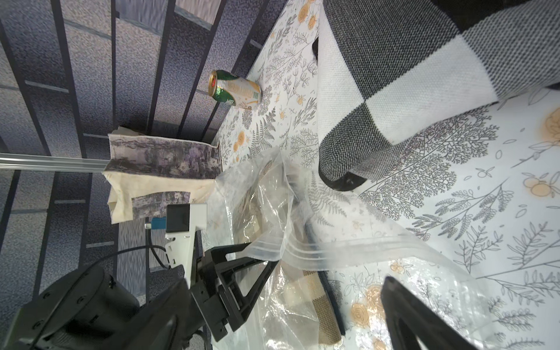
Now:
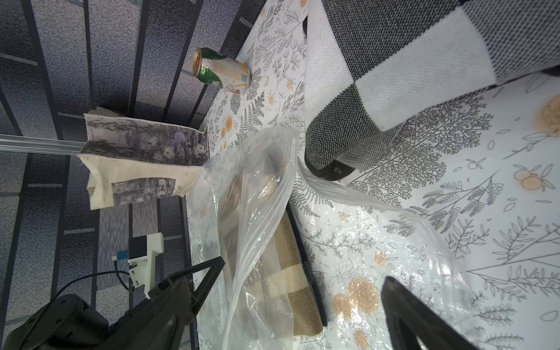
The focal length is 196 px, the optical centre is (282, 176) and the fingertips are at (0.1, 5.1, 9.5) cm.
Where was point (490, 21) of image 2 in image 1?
[488, 48]
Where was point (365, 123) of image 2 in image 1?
[376, 138]
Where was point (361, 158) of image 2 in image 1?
[373, 169]
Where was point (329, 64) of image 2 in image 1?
[340, 85]
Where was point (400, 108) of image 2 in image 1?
[409, 125]
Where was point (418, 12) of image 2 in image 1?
[421, 39]
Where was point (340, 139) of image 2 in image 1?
[353, 153]
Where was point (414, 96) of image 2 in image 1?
[421, 113]
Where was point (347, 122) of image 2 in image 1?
[360, 137]
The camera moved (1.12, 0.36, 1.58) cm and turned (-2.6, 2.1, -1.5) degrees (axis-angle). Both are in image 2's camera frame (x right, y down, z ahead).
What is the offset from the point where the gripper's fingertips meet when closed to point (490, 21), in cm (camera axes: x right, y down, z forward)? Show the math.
In image 1: (488, 48)
Lens distortion: small
Without the rotation = (488, 48) rotated by (2.6, -2.1, 1.5) degrees = (483, 45)
Disparity in y = 45 - 21 = 24 px
Pixels from centre = 45 - 176 = -131 px
Depth = (focal length * move down - pixels from centre * move ahead) / disparity = (196 * 0.36 - (-131) * 1.58) / 24 = (70.56 - (-206.98)) / 24 = 277.54 / 24 = 11.6 cm
Right of the camera: about 12.3 cm
Down from the camera: about -8.6 cm
Offset = (right, down, depth) - fingertips = (12.3, -8.6, 11.6) - (0.1, 5.1, 9.5) = (12.2, -13.7, 2.1) cm
Between the fingers? no
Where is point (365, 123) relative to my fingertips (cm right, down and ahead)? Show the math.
In image 1: (376, 138)
Lens distortion: small
Without the rotation = (376, 138) rotated by (2.6, -2.1, 1.5) degrees = (369, 132)
Disparity in y = 132 - 123 = 9 px, too small to triangulate
Depth: about 17.4 cm
Right of the camera: about 7.3 cm
Down from the camera: about -4.4 cm
Offset = (right, down, depth) - fingertips = (7.3, -4.4, 17.4) - (0.1, 5.1, 9.5) = (7.2, -9.5, 7.9) cm
Between the fingers? no
